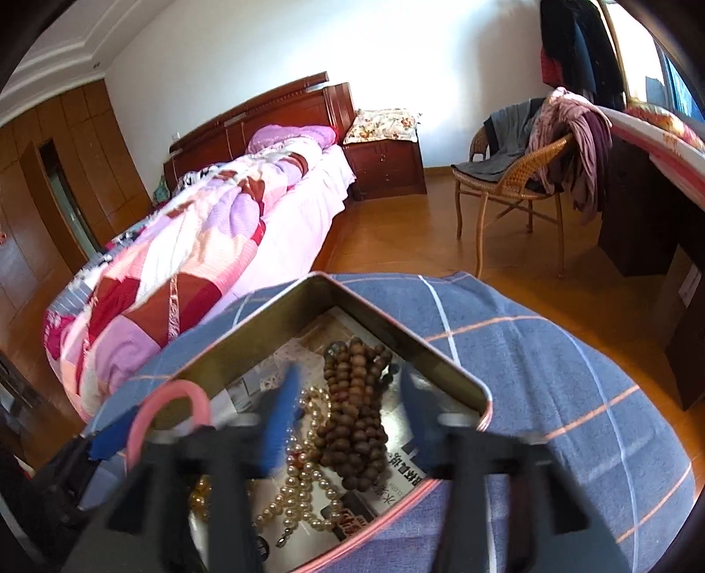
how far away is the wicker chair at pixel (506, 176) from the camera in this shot 66.2 centimetres.
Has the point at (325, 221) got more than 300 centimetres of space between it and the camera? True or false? False.
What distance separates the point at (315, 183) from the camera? 124.3 centimetres.
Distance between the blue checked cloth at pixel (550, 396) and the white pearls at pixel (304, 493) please 15.1 centimetres.
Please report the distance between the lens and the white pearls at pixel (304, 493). 11.9 centimetres.
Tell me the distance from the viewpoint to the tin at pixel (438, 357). 11.7 centimetres.
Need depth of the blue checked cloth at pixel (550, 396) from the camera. 11.7 centimetres.
